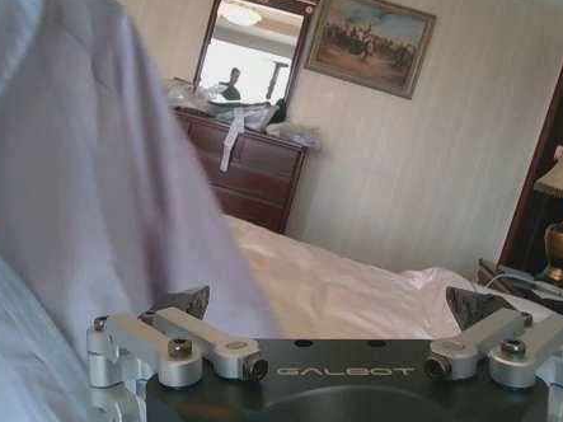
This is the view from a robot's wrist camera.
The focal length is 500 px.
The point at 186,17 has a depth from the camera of 3.6m.
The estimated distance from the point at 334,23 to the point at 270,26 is 0.5m.
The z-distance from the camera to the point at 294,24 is 3.5m.
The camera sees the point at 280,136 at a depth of 3.2m.
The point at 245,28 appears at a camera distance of 3.5m.
